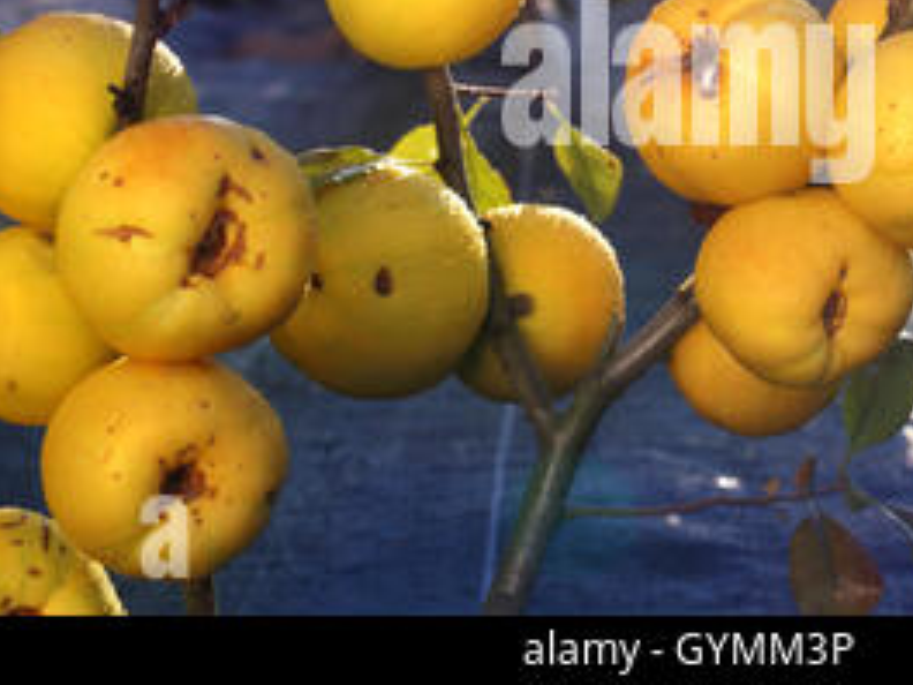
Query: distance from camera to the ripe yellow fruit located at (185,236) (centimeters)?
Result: The camera is 43.4 centimeters from the ripe yellow fruit located at (185,236).
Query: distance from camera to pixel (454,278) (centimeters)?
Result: The camera is 48.9 centimeters from pixel (454,278).
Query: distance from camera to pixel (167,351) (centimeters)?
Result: The camera is 44.2 centimeters from pixel (167,351).
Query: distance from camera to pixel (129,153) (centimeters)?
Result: The camera is 43.7 centimeters from pixel (129,153).
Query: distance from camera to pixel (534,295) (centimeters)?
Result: The camera is 51.1 centimeters from pixel (534,295).
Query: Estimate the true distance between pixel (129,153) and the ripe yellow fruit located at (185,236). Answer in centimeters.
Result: Around 1.7 centimeters, point to point.
